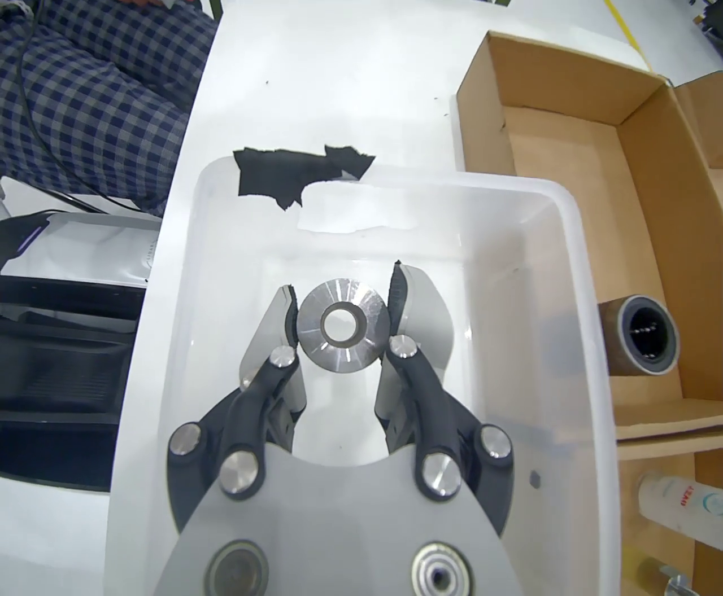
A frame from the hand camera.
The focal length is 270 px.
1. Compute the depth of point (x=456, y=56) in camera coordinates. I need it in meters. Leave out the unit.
0.297
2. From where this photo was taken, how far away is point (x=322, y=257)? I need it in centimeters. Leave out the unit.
22.1
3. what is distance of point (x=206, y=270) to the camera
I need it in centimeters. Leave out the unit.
13.7
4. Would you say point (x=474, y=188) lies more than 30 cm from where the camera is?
No.
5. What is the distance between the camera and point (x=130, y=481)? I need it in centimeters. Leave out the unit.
17.0
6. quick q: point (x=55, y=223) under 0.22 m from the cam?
No.
